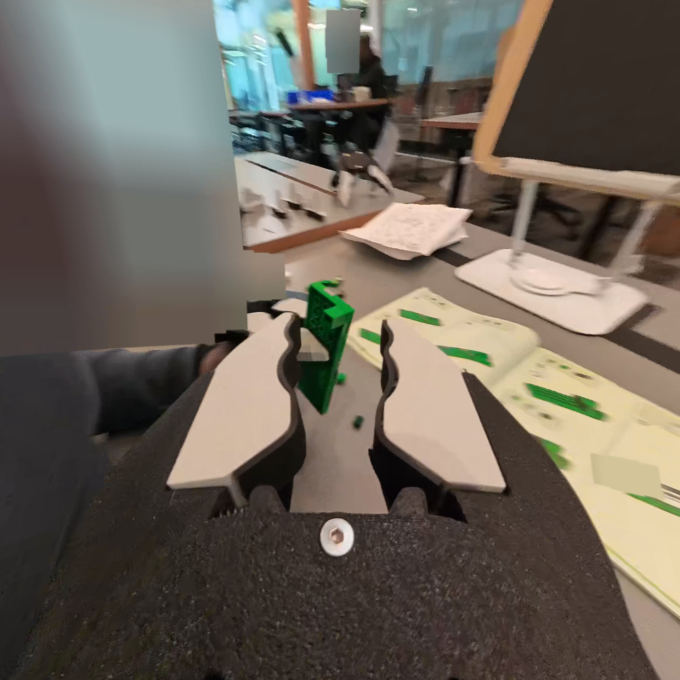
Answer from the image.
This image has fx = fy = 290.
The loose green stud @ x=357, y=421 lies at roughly 28.6 cm from the camera.
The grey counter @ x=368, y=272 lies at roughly 53.1 cm from the camera.
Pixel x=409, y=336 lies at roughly 11.0 cm from the camera.
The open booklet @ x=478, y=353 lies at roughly 33.2 cm from the camera.
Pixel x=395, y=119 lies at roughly 495.6 cm from the camera.
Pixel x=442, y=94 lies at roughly 417.7 cm from the camera.
